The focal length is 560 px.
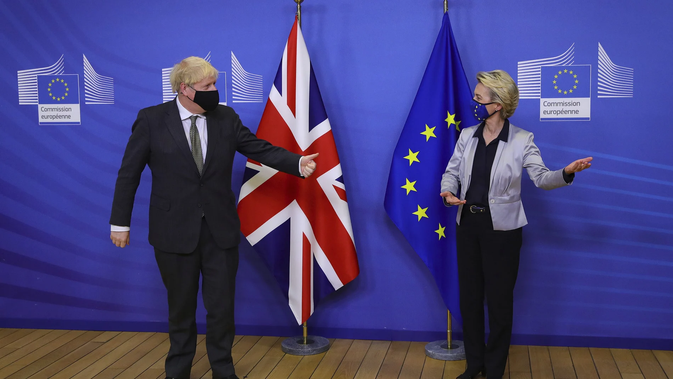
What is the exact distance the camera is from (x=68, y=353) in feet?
10.4

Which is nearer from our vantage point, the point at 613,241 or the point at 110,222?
the point at 110,222

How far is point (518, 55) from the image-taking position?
309 centimetres

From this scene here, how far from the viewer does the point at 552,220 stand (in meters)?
3.13

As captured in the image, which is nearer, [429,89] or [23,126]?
[429,89]

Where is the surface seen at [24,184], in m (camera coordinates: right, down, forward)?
(-1.99, -0.03, 3.58)

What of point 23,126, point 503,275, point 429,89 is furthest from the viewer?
point 23,126

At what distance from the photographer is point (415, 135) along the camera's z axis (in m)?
2.99

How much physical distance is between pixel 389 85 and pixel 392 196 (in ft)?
2.18

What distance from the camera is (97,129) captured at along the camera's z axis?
11.5 feet

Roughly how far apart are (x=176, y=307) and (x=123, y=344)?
2.96 feet

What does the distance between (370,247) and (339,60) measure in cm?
110

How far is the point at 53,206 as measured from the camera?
3.57m

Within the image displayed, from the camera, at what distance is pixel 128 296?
3.56 metres

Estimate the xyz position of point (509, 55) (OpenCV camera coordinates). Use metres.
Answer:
(0.96, -0.74, 3.10)

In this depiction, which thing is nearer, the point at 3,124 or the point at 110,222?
the point at 110,222

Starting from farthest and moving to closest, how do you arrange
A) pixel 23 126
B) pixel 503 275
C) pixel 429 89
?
pixel 23 126
pixel 429 89
pixel 503 275

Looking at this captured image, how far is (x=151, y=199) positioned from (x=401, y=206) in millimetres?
1274

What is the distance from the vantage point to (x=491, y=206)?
2.48 metres

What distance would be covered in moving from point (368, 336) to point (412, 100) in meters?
1.41

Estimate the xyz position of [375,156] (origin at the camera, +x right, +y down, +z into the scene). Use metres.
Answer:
(0.23, -0.19, 3.27)

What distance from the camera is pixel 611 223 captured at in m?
3.10

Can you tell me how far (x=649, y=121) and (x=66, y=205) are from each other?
11.4 ft
